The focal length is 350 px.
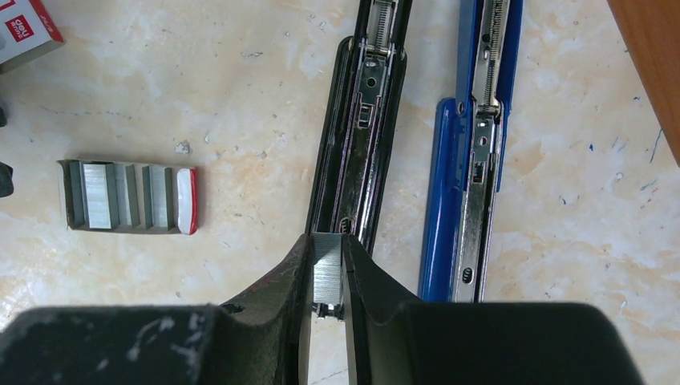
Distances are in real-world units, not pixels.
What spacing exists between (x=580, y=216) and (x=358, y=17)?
0.17 meters

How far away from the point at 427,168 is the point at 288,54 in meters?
0.10

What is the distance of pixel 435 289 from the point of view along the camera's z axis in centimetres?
20.2

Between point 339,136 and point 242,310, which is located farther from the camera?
point 339,136

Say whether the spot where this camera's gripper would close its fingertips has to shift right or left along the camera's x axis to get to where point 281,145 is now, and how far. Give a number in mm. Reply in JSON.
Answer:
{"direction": "left", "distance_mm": 29}

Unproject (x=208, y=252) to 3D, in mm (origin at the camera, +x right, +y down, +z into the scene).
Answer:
(-78, 34, 206)

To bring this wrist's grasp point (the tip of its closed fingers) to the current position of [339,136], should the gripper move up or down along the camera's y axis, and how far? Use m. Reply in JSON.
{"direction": "up", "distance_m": 0.051}

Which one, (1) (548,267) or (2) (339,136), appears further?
(1) (548,267)

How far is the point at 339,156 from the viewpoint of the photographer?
0.606 ft

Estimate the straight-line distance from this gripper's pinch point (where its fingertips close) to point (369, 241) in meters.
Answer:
0.04

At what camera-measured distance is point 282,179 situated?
0.651ft

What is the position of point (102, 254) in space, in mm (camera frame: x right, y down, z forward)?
(-142, 36, 205)

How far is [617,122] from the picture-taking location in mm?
197

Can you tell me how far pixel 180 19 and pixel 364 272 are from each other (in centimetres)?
16.7

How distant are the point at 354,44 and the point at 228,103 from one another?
0.08 metres

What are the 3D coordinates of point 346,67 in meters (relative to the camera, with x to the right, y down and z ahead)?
(0.003, -0.065, 0.177)

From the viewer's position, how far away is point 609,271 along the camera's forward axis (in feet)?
0.71

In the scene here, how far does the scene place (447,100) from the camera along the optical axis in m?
0.19

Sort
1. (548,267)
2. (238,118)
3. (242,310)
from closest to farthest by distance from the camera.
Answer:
(242,310) < (238,118) < (548,267)

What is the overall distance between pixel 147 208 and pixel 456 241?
0.564 feet

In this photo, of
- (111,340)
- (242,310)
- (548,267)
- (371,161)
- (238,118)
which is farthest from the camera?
(548,267)

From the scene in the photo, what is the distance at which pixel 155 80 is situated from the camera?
186 millimetres

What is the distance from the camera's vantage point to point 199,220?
0.20 m

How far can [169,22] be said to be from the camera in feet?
0.59

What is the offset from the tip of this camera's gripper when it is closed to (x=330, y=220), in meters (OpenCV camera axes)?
(-0.001, -0.007, 0.041)

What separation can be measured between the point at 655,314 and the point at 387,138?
0.22 meters
